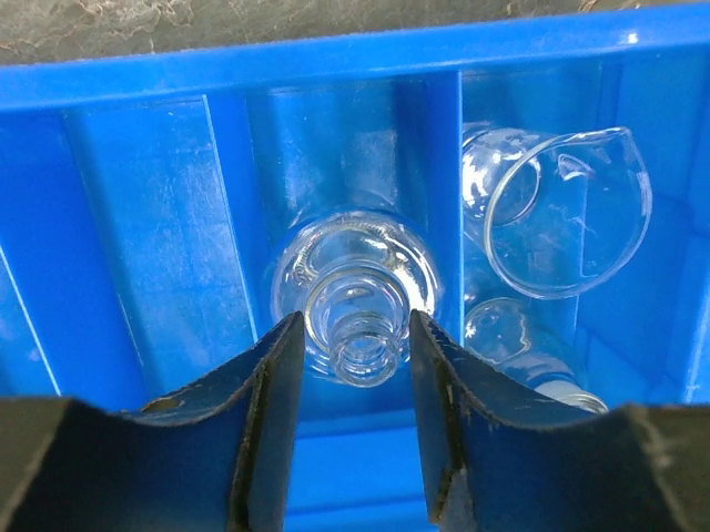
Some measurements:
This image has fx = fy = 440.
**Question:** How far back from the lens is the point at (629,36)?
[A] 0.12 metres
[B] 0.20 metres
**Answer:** A

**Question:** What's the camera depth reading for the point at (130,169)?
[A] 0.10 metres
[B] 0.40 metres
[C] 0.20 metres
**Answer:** C

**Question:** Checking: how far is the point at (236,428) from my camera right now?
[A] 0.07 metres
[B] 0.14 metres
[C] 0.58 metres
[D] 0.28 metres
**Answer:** A

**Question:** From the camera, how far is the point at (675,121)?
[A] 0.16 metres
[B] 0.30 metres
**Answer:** A

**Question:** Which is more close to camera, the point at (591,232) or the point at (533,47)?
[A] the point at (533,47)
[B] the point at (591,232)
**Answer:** A

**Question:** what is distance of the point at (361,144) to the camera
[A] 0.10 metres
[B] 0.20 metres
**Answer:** B

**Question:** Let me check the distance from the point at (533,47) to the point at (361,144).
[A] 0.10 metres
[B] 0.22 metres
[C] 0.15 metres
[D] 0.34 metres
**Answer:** A

